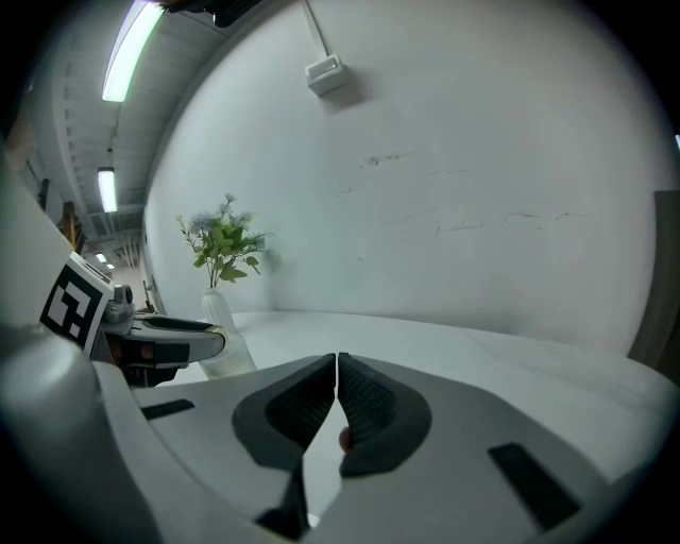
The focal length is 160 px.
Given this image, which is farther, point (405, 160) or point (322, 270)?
point (322, 270)

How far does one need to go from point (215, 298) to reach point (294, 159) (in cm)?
36.9

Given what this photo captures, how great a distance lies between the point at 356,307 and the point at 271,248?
275mm

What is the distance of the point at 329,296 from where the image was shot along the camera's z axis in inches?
14.71

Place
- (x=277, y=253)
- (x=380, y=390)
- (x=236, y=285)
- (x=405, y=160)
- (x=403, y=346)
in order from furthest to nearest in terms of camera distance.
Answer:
(x=236, y=285), (x=277, y=253), (x=405, y=160), (x=403, y=346), (x=380, y=390)

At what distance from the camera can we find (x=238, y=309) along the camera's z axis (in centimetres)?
57.4

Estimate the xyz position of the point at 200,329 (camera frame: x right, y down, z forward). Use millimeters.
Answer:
(-172, 69, 157)

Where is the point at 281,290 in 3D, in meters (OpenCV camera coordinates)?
(-0.163, 0.045, 0.439)

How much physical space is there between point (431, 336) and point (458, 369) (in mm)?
76

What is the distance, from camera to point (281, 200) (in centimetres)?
36.6

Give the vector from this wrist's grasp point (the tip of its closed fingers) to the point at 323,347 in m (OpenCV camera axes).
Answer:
(-0.018, 0.071, 0.149)

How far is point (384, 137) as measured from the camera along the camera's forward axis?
0.789ft

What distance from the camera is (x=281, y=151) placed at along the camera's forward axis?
332mm

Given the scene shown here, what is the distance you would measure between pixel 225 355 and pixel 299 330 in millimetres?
185

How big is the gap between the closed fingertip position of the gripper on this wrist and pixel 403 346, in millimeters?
163

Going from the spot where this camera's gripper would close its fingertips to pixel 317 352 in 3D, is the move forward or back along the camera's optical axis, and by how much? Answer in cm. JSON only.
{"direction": "forward", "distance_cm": 14.0}

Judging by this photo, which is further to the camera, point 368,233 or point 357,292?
point 357,292

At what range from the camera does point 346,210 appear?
1.012 ft

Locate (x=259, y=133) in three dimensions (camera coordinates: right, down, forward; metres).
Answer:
(-0.225, -0.405, 0.343)

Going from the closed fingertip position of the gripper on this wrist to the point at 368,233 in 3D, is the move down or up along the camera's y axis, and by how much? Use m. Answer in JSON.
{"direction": "up", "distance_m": 0.133}

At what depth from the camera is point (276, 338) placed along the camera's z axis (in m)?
0.30

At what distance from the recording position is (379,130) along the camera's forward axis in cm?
23.9

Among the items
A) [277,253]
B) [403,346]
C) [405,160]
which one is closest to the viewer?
[403,346]

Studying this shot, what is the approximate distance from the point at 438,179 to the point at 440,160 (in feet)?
0.11

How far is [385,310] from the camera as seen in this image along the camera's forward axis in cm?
32.4

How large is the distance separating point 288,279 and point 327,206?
0.21m

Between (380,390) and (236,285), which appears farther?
(236,285)
